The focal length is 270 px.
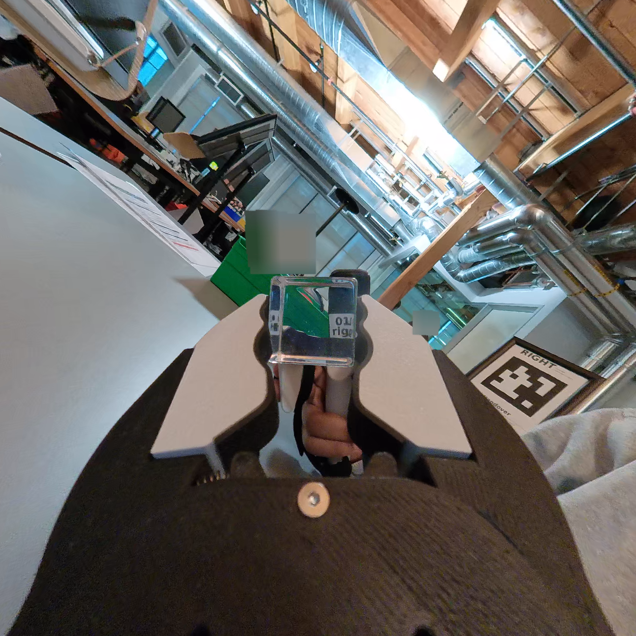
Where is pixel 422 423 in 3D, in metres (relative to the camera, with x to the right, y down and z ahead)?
(0.026, 0.027, 0.068)

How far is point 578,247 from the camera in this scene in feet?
7.045

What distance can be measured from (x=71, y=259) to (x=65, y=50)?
18.9 cm

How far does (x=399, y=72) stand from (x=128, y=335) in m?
3.086

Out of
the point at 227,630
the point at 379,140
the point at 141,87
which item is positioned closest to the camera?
the point at 227,630

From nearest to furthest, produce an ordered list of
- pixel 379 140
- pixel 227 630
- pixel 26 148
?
pixel 227 630
pixel 26 148
pixel 379 140

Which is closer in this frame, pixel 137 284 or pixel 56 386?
pixel 56 386

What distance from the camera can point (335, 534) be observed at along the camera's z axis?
0.045m

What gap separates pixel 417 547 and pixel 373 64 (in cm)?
326.2

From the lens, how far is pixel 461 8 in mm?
2315

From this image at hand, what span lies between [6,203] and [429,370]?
35.5 cm

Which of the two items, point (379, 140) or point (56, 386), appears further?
point (379, 140)

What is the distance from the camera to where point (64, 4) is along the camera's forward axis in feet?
0.758

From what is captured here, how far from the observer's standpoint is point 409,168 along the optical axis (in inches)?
182.01

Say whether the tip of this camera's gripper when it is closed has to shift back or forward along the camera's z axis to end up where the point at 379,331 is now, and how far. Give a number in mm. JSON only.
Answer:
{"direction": "back", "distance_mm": 44}

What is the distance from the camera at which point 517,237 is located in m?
2.474

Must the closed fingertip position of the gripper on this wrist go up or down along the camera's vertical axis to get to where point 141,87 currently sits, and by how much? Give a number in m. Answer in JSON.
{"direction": "up", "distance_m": 3.221}

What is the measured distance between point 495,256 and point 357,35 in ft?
8.753

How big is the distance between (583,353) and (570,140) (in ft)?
6.587

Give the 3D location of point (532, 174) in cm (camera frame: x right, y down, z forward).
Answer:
(190.4, -127.6, 236.5)

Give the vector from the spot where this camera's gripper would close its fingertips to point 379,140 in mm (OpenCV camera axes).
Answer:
(1071, -3068, 4476)

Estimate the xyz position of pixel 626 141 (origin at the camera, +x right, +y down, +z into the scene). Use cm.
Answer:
(252.1, -144.4, 218.0)

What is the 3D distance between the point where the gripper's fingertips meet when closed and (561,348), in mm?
3638

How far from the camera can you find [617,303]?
87.65 inches

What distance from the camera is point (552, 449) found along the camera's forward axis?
1.068 ft

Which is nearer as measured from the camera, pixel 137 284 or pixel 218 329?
pixel 218 329

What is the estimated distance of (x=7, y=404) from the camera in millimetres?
117
